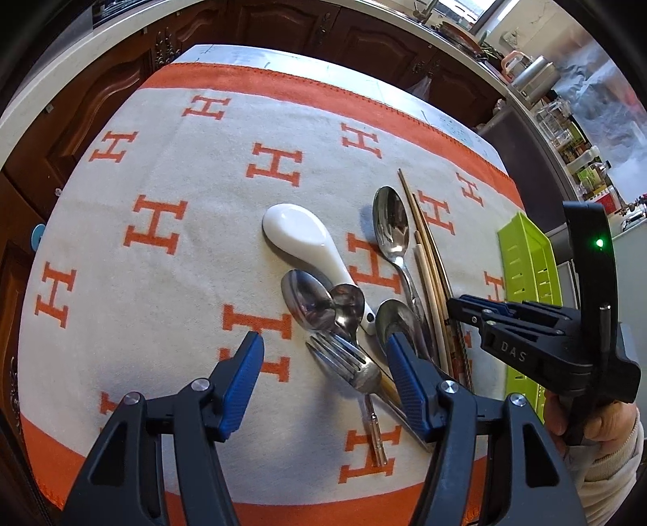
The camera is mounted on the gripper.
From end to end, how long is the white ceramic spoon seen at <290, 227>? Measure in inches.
3 in
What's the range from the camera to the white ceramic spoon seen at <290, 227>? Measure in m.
0.17 m
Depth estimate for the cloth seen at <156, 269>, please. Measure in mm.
144 mm
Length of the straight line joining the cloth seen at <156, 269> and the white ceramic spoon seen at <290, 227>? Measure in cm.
10 cm
